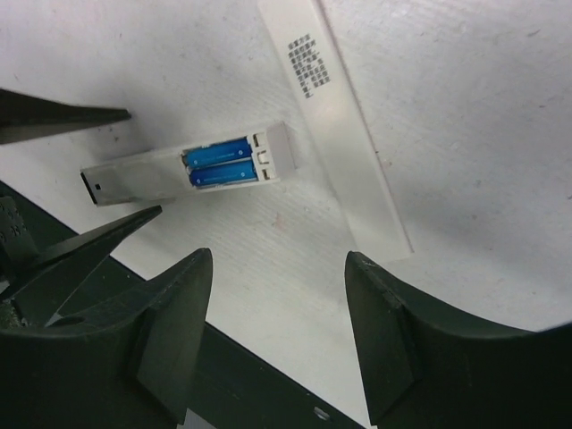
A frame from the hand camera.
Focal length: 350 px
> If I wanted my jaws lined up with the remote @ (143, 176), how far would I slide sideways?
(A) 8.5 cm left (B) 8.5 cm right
A
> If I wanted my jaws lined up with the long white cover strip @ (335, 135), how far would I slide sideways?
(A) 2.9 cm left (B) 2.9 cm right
B
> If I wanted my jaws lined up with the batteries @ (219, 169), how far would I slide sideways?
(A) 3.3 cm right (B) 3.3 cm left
B
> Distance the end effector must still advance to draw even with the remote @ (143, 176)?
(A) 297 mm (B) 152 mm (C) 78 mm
C
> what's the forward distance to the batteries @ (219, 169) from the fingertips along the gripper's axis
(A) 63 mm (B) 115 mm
A
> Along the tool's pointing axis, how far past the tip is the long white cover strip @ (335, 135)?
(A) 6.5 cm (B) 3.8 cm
A
